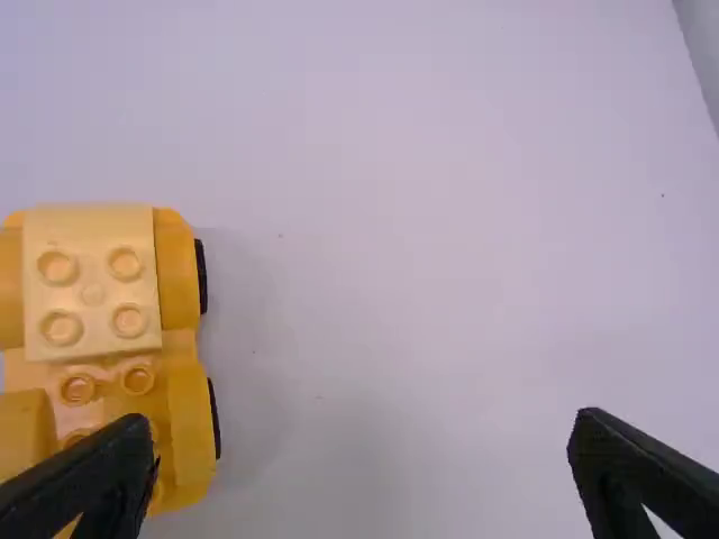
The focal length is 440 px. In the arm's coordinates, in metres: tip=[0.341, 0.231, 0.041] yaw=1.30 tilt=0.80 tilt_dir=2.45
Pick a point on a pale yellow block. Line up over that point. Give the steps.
Pale yellow block: pixel (88, 255)
Going straight down, the gripper lands at: (281, 418)
Offset right in the image ≈ -0.064 m
Offset up in the image ≈ 0.045 m
Image right, in the arm's axes = (cos(yaw), sin(yaw)) = (cos(1.30), sin(1.30)) = (0.267, 0.964)
Image up, in the arm's axes = (-sin(yaw), cos(yaw)) = (-0.964, 0.267)
Move = offset right × image right + offset up × image up = -0.064 × (0.267, 0.964) + 0.045 × (-0.964, 0.267) = (-0.060, -0.050) m
New position = tip + move = (0.341, 0.231) + (-0.060, -0.050) = (0.281, 0.181) m
Distance to move = √((-0.060)² + (-0.050)²) = 0.078 m
Lined up before moving (within 0.02 m)? 0.078 ≥ 0.02, so no
